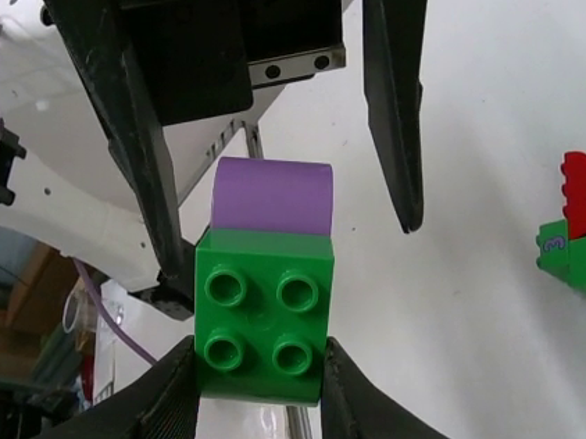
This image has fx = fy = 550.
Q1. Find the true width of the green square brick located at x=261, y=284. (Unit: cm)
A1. roughly 3.1 cm

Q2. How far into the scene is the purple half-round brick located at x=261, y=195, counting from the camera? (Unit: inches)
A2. roughly 5.7 in

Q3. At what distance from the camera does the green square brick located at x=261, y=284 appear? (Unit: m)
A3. roughly 0.126 m

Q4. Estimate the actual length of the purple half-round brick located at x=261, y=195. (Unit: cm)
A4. roughly 3.1 cm

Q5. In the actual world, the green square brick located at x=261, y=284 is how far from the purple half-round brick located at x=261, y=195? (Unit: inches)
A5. roughly 1.2 in

